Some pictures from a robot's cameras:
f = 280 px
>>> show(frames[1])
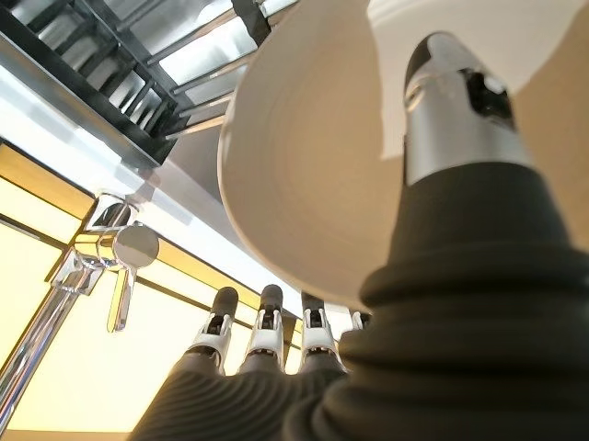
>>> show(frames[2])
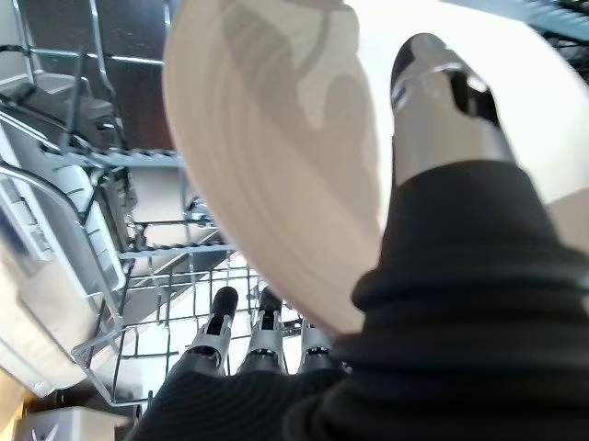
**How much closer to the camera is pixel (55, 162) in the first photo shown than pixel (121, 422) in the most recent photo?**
105.6 cm

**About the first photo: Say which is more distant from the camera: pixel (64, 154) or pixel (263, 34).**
pixel (64, 154)

